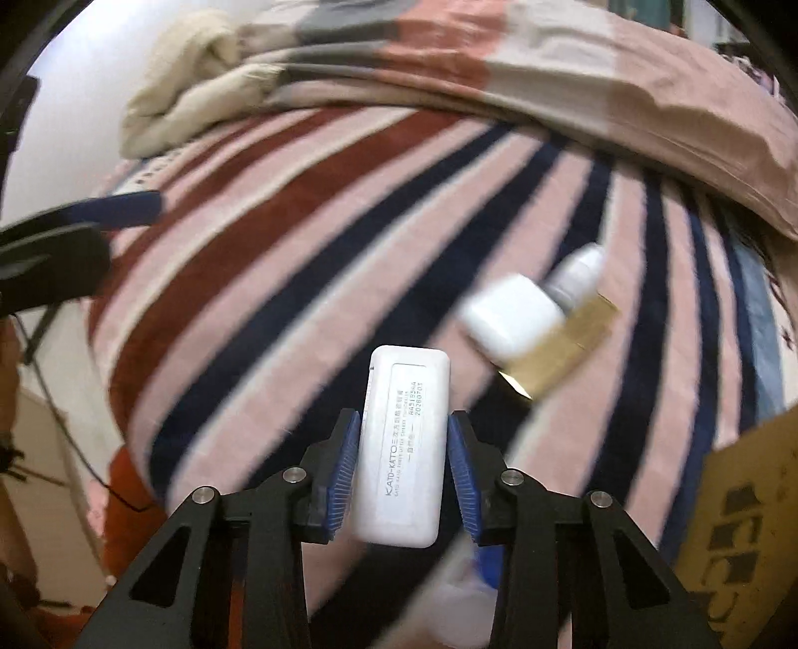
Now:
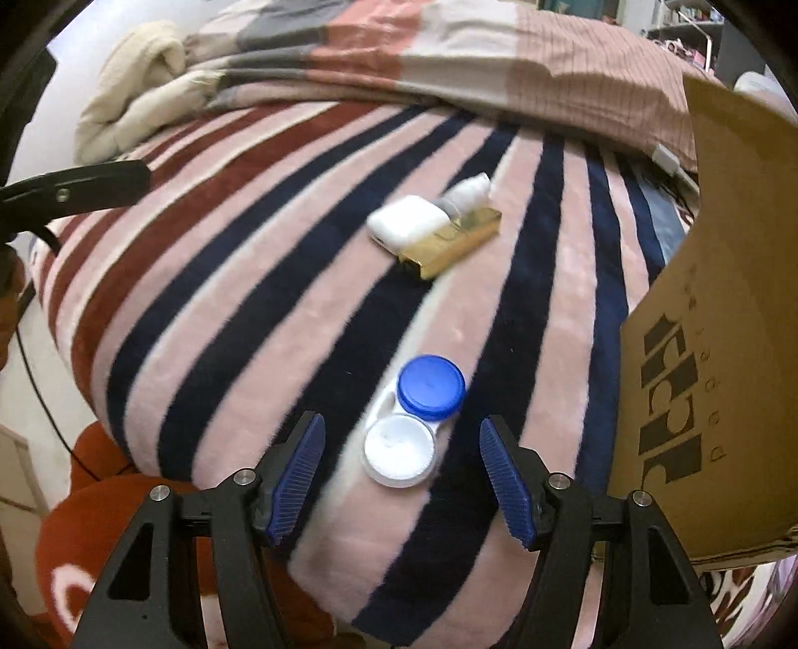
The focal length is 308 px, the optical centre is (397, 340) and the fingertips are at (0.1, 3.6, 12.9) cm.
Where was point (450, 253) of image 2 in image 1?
[560, 369]
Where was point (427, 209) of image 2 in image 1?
[537, 301]
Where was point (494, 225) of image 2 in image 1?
[606, 324]
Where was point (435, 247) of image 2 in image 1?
[544, 358]
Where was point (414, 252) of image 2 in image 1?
[520, 366]
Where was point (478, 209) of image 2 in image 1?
[592, 300]
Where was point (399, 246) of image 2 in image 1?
[503, 357]
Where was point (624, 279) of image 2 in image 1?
[718, 386]
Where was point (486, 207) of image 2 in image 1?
[599, 295]
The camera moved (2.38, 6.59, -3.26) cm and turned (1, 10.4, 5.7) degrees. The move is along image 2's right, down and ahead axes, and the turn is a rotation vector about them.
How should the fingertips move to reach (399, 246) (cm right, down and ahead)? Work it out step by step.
Same point in image 1: (503, 357)
Lens distortion: small
Corrected for the turn = (503, 357) rotated by (-1, -10.4, -5.7) degrees = (445, 354)
Disparity in y = 354 - 246 = 108 px
Pixels from centre = 354 - 340 = 14 px
Depth = (focal length × move down - pixels from centre × move ahead) / disparity = (308 × 6.59 - 14 × (-3.26)) / 108 = (2029.72 - (-45.64)) / 108 = 2075.36 / 108 = 19.2 cm
Right of the camera ≈ 0.1 cm
Down from the camera ≈ -6.1 cm
Offset = (right, down, depth) - fingertips = (0.1, -6.1, 19.2) - (0.1, 3.6, 12.9) = (0.0, -9.7, 6.3) cm
Between the fingers? no
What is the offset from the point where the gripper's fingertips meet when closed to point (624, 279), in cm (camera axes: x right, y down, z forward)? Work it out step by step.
Same point in image 1: (718, 386)
Lens distortion: too large to triangulate
Depth by eye ≈ 19.5 cm
Right of the camera ≈ 18.2 cm
Down from the camera ≈ -4.9 cm
Offset = (right, down, depth) - fingertips = (18.2, -4.9, 19.5) - (0.1, 3.6, 12.9) = (18.1, -8.5, 6.6) cm
Between the fingers? no
